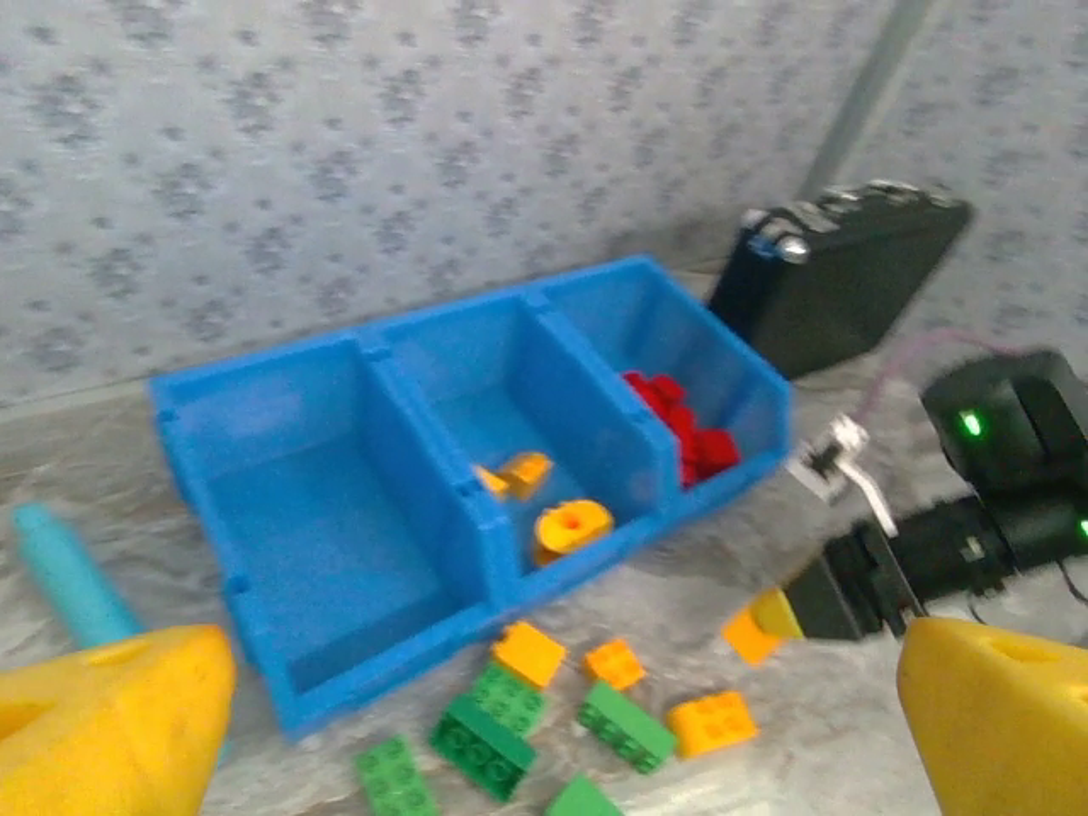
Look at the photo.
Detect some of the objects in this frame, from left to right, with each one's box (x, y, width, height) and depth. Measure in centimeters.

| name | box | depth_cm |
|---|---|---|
| cyan cylinder | [14, 503, 130, 146] | 41.5 |
| blue divided tray | [151, 257, 639, 481] | 54.0 |
| green toy block | [355, 736, 84, 80] | 39.8 |
| green toy block | [430, 695, 106, 107] | 41.3 |
| green toy block | [469, 663, 77, 73] | 44.1 |
| green toy block | [578, 682, 99, 92] | 43.7 |
| red toy block | [649, 374, 38, 31] | 66.5 |
| red toy block | [697, 428, 44, 50] | 61.7 |
| black case | [709, 180, 265, 199] | 60.1 |

